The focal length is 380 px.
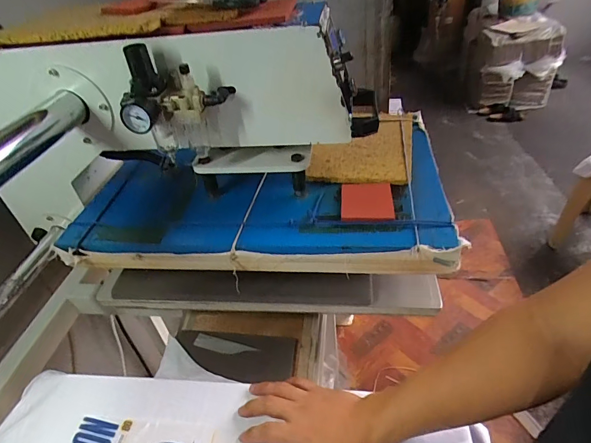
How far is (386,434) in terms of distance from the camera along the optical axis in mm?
396

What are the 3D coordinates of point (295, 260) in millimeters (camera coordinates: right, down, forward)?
(0, 56, 547)

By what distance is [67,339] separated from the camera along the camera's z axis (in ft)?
3.382

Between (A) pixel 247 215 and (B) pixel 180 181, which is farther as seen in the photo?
(B) pixel 180 181

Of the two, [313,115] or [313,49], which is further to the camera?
[313,115]

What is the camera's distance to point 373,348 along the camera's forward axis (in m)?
1.522

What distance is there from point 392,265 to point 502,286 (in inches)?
60.81

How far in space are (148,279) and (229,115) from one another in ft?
1.031

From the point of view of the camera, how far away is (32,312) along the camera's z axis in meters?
0.803

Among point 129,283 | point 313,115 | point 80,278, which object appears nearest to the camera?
point 313,115

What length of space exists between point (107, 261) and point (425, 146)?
1.937 feet

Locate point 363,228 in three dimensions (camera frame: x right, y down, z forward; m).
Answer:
(0.098, 0.010, 0.543)

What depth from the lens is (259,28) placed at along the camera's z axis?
47.5cm

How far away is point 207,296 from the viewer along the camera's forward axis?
2.151ft

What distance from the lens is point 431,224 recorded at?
53.7 centimetres

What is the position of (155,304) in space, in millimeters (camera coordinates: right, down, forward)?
(-247, 148, 671)

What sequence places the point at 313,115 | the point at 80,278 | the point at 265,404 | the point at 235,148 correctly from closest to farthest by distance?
the point at 265,404, the point at 313,115, the point at 235,148, the point at 80,278

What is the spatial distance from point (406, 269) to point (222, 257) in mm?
263

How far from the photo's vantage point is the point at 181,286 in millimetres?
653

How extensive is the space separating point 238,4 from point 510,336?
49.6 centimetres

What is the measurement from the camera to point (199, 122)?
51.0 cm

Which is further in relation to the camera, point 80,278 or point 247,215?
point 80,278

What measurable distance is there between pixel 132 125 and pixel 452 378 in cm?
47.5
